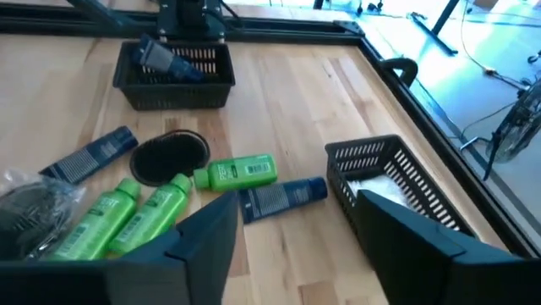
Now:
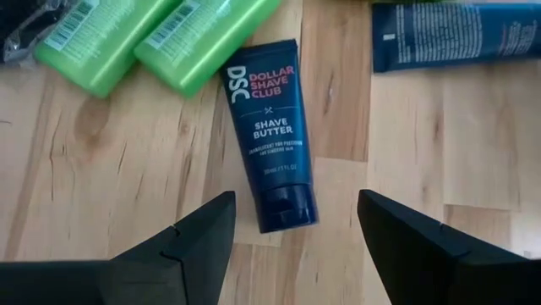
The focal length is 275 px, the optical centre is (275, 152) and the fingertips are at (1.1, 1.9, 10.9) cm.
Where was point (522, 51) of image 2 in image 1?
[306, 200]
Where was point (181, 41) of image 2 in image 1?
[135, 234]
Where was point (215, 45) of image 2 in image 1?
[156, 231]
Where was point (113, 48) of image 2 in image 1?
[96, 246]
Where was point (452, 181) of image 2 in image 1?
[298, 272]
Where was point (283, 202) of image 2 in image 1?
out of view
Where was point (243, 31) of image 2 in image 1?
[170, 220]
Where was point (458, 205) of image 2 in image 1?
[304, 285]
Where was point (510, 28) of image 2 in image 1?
[296, 191]
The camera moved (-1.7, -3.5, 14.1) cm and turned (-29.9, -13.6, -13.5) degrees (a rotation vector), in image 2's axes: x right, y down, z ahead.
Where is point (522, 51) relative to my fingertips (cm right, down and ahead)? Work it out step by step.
In image 1: (306, 200)
Lens distortion: small
Corrected for the turn = (306, 200) rotated by (29.9, 13.6, 13.5) degrees = (384, 67)
Parallax in x = 384 - 522 = -138 px
Pixels from centre = 384 - 275 = 109 px
Depth = (focal length * move right - pixels from centre * move ahead) / parallax = (275 * (-1.7) - 109 * 14.1) / (-138) = (-467.5 - 1536.9) / (-138) = -2004.4 / (-138) = 14.5 cm
Right of the camera = (x - centre x) * depth / focal length = (522 - 275) * 14.5 / 275 = 13.0 cm
Down from the camera = (y - centre y) * depth / focal length = (51 - 152) * 14.5 / 275 = -5.3 cm
Offset = (right, down, depth) - fingertips = (13.0, -5.3, 14.5) - (1.1, 1.9, 10.9) = (11.9, -7.2, 3.6) cm
If I closed now, would that point be between the fingertips? no
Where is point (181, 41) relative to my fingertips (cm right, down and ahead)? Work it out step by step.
In image 1: (135, 234)
Lens distortion: small
Corrected for the turn = (135, 234) rotated by (29.9, 13.6, 13.5) degrees = (212, 62)
Parallax in x = 212 - 181 = 31 px
Pixels from centre = 212 - 275 = -63 px
Depth = (focal length * move right - pixels from centre * move ahead) / parallax = (275 * (-1.7) - (-63) * 14.1) / 31 = (-467.5 - (-888.3)) / 31 = 420.8 / 31 = 13.6 cm
Right of the camera = (x - centre x) * depth / focal length = (181 - 275) * 13.6 / 275 = -4.6 cm
Down from the camera = (y - centre y) * depth / focal length = (41 - 152) * 13.6 / 275 = -5.5 cm
Offset = (right, down, depth) - fingertips = (-4.6, -5.5, 13.6) - (1.1, 1.9, 10.9) = (-5.7, -7.4, 2.7) cm
If I closed now, would that point be between the fingertips? no
